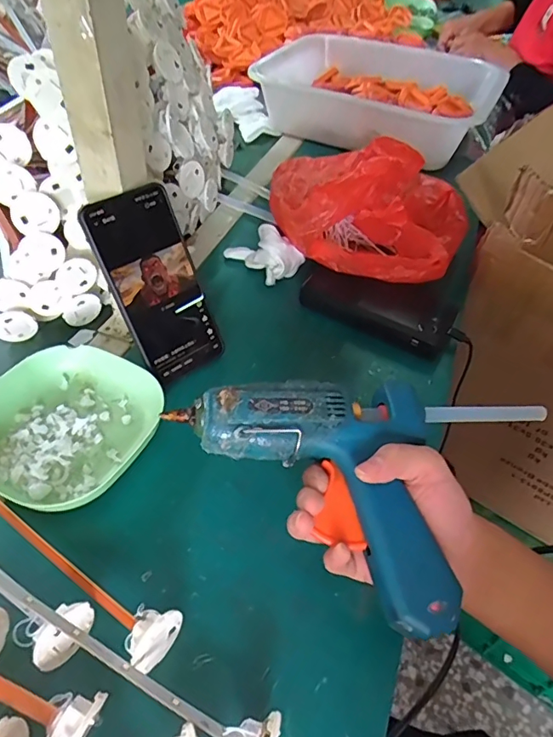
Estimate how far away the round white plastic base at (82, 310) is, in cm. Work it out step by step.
Edges: (63, 310), (101, 310)
Physical span across the view ≈ 3.9 cm
Span in the image = 101 - 63 = 38 px
Focal length ≈ 490 px
Depth = focal length × physical span / span in the image = 490 × 3.9 / 38 = 50.3 cm
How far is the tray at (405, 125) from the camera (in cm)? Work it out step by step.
Edges: (250, 68), (486, 120)
Physical span across the view ≈ 42.0 cm
Span in the image = √((486 - 250)² + (120 - 68)²) = 242 px
Depth = focal length × physical span / span in the image = 490 × 42.0 / 242 = 85.0 cm
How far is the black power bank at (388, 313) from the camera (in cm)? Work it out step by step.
Edges: (314, 267), (453, 326)
Physical span across the view ≈ 15.9 cm
Span in the image = √((453 - 314)² + (326 - 267)²) = 151 px
Depth = focal length × physical span / span in the image = 490 × 15.9 / 151 = 51.6 cm
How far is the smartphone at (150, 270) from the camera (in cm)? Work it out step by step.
Edges: (117, 194), (185, 373)
Physical span across the view ≈ 16.7 cm
Span in the image = √((185 - 117)² + (373 - 194)²) = 191 px
Depth = focal length × physical span / span in the image = 490 × 16.7 / 191 = 42.8 cm
